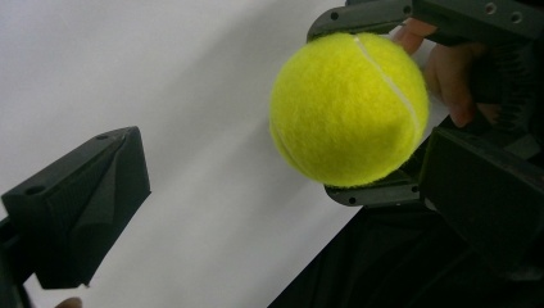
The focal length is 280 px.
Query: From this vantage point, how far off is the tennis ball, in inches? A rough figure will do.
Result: 4
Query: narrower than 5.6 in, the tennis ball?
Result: Yes.
